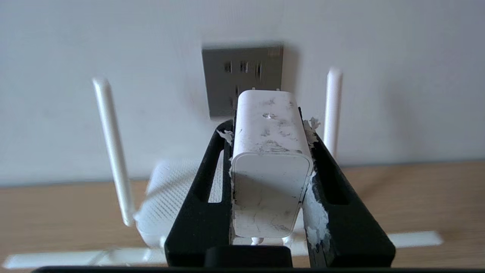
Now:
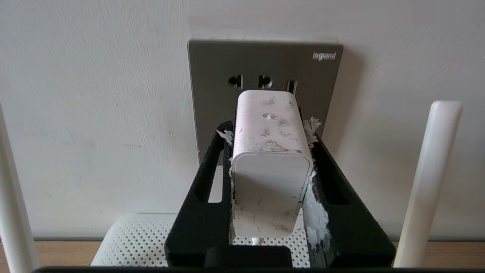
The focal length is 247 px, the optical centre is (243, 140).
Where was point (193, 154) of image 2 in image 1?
[206, 115]
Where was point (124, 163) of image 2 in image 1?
[164, 122]
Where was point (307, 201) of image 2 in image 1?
on the gripper
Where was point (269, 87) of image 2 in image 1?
[246, 71]
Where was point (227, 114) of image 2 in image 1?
[224, 87]
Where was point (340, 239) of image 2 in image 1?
on the gripper
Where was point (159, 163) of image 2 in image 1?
[185, 121]
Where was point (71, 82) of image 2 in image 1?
[136, 74]
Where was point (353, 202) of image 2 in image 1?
on the gripper
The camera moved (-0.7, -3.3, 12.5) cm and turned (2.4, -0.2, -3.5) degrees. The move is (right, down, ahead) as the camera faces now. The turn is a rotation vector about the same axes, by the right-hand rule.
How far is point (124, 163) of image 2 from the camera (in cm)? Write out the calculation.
In image 1: (164, 122)
Lens distortion: small
Corrected for the turn = (164, 122) rotated by (-2.4, 0.2, 3.5) degrees = (166, 128)
Parallax in x = 166 − 124 = 42 px
Pixels from centre = 166 − 243 = -77 px
Depth = (focal length × move right − pixels from centre × move ahead) / parallax = (247 × (-0.7) − (-77) × 12.5) / 42 = (-172.9 − (-962.5)) / 42 = 789.6 / 42 = 18.8 cm
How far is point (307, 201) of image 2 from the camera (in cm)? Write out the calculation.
In image 1: it moves with the camera, so can't triangulate
Depth by eye ≈ 9.2 cm
